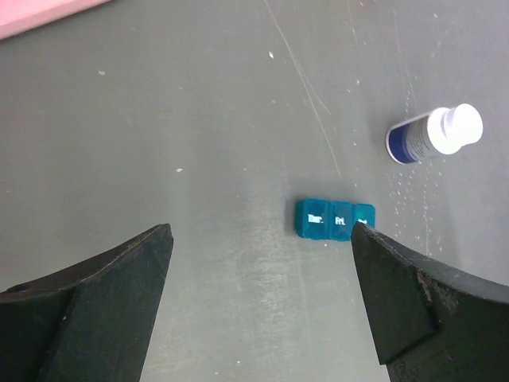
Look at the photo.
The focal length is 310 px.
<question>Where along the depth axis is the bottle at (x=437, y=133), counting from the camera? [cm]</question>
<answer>Its depth is about 31.5 cm.</answer>
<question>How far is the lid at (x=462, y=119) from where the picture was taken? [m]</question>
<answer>I'd estimate 0.302 m.</answer>
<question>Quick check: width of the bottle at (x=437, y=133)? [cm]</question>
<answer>It measures about 4.6 cm.</answer>
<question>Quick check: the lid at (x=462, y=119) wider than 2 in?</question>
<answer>No</answer>
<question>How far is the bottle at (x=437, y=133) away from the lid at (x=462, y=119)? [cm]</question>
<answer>2.4 cm</answer>
